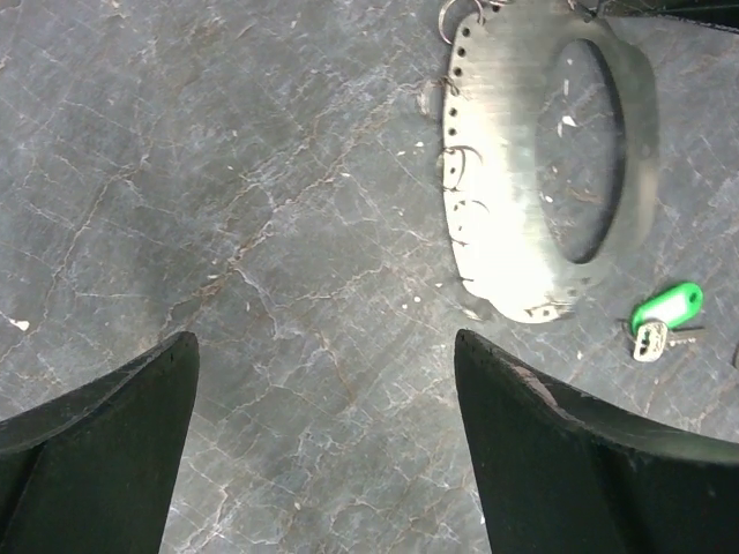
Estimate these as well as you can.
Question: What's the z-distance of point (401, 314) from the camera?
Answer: Approx. 256 mm.

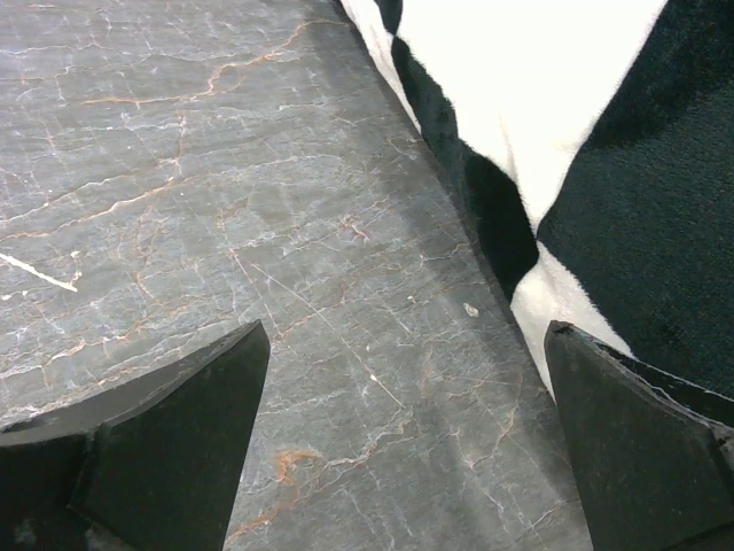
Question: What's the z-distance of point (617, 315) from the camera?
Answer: Approx. 169 mm.

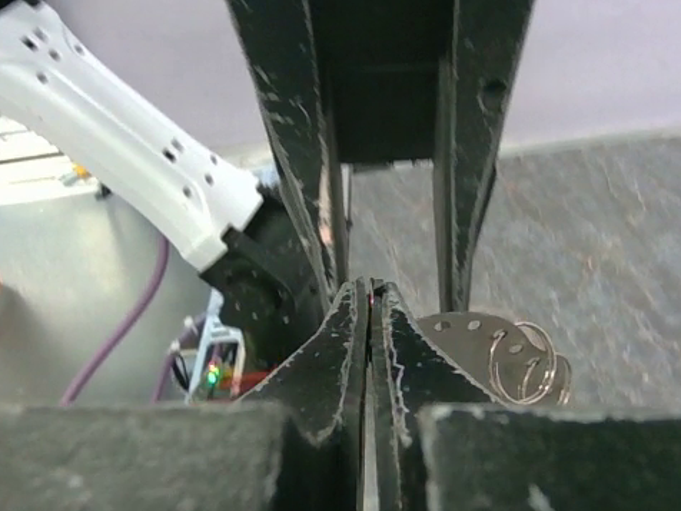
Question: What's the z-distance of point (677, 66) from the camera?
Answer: Approx. 668 mm.

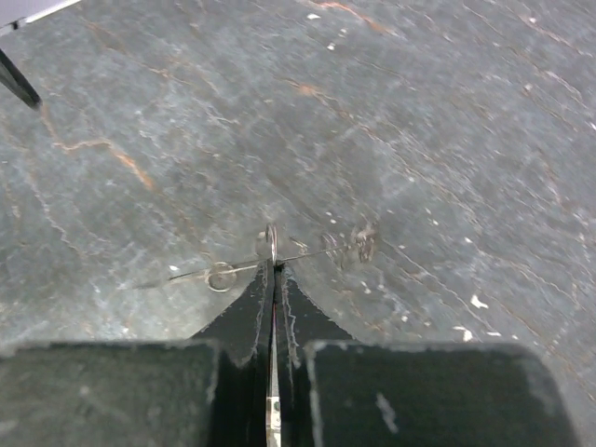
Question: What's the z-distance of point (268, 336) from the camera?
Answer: Approx. 82 mm.

